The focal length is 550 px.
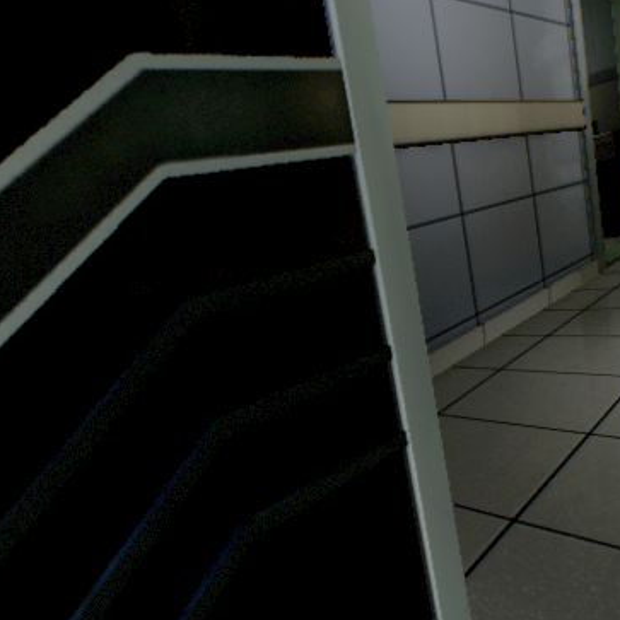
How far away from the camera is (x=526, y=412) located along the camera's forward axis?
1850 mm

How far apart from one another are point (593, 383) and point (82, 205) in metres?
1.94

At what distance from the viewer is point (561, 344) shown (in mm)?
2501

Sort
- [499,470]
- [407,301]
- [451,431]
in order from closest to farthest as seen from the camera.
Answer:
[407,301], [499,470], [451,431]

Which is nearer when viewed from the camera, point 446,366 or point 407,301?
point 407,301

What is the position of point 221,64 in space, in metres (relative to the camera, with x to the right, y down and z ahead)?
(-0.10, -0.28, 0.63)

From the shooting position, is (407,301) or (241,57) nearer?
(241,57)

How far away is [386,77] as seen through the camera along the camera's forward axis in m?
2.23

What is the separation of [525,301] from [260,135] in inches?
106

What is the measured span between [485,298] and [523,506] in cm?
159

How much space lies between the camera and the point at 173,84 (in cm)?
59

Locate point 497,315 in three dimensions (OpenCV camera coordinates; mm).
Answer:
(953, 29, 2840)

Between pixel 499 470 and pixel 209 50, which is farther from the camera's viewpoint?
pixel 499 470

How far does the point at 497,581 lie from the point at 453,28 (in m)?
2.41

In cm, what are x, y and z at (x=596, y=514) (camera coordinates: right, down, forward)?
(64, 46, 124)

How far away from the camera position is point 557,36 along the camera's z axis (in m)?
3.48

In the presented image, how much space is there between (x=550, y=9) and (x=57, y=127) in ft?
12.3

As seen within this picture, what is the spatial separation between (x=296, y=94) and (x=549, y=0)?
3448 mm

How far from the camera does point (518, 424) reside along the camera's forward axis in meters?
1.77

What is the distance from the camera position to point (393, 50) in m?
2.27

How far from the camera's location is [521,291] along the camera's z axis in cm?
306

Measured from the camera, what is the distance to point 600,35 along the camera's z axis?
18.5 feet

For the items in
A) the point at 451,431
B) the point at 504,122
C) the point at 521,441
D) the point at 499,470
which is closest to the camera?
the point at 499,470
